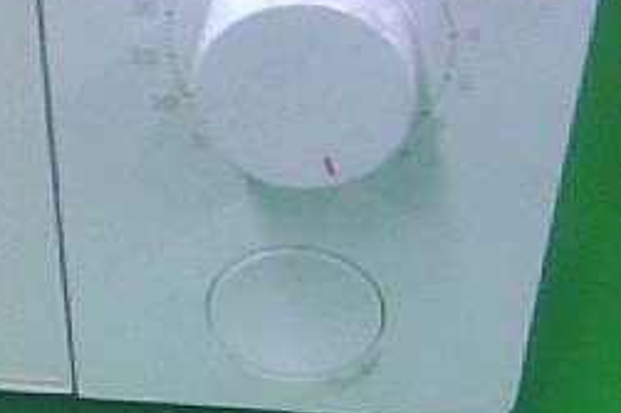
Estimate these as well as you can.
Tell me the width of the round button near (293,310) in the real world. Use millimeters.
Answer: 35 mm, roughly.
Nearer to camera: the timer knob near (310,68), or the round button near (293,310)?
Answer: The timer knob is closer to the camera.
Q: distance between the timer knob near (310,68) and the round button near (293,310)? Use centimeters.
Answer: ~6.7 cm
